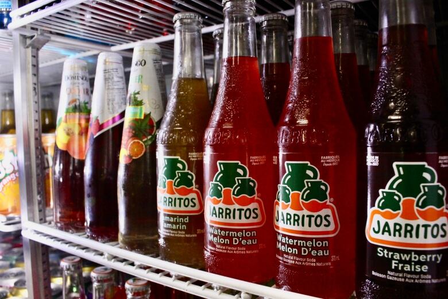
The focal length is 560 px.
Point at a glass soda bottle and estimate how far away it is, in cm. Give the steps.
Pixel: (184, 150)
Edge pixels: (181, 264), (188, 12)
Span in pixels = sqrt((188 - 181)**2 + (264 - 12)**2) = 252 px
Actual span ~ 25.1 cm
Distance from the camera = focal length * actual span / span in pixels = 560 * 25.1 / 252 = 55.8 cm
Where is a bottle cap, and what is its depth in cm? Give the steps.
Pixel: (186, 16)
Edge pixels: (173, 16), (200, 16)
Span in pixels = 200 - 173 = 27 px
Actual span ~ 2.8 cm
Distance from the camera = focal length * actual span / span in pixels = 560 * 2.8 / 27 = 58.1 cm
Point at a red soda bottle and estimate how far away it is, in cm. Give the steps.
Pixel: (104, 149)
Edge pixels: (99, 240), (109, 52)
Span in pixels = sqrt((109 - 99)**2 + (240 - 52)**2) = 188 px
Actual span ~ 22.2 cm
Distance from the camera = focal length * actual span / span in pixels = 560 * 22.2 / 188 = 66.1 cm
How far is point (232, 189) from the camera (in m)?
0.50
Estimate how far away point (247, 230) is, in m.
0.50
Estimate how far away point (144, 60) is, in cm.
62.7
